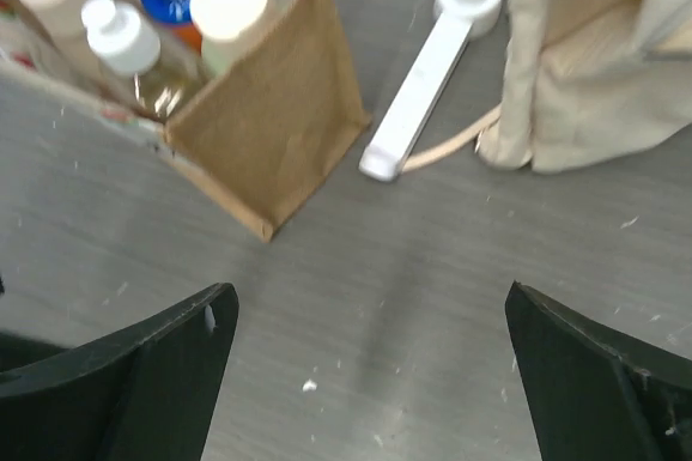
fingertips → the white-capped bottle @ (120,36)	200 mm.
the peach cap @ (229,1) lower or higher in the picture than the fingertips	Higher.
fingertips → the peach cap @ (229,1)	210 mm.
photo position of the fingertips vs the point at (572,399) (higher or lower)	Higher.
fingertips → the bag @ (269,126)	194 mm.
